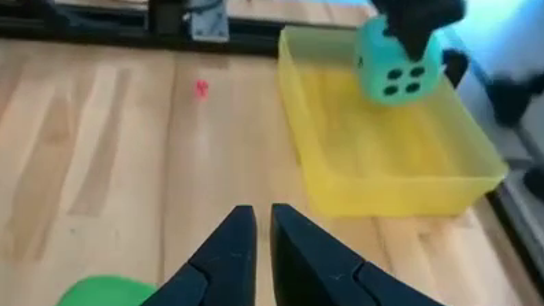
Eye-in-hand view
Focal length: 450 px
**Give the depth of the spot at pixel (x=515, y=174) relative to the camera. Answer in centimeters. Tell me briefly.**
185.3 centimeters from the camera.

**Roughly how far is the spot at pixel (x=515, y=174) from the spot at pixel (x=504, y=32) in the actual scene (centimeters)? Tell me briefly.**
roughly 124.8 centimeters

**Checking: how far is the spot at pixel (x=477, y=88) from my camera right now (centimeters)? Tell me briefly.**
Roughly 226.2 centimeters from the viewpoint.

**Need depth of the spot at pixel (x=504, y=32) from the camera. Answer in centimeters. Tell me briefly.**
About 273.5 centimeters.

**Give the depth of the spot at pixel (x=303, y=150) relative to the camera. Answer in centimeters. Tell me briefly.**
Around 48.2 centimeters.

**Which is closer to the camera if you compare the spot at pixel (x=400, y=2) and the spot at pixel (x=262, y=48)? Tell me briefly.**
Going with the spot at pixel (x=400, y=2).

**The spot at pixel (x=37, y=113) is how far from the camera (centimeters)? Tell me briefly.**
Around 47.9 centimeters.

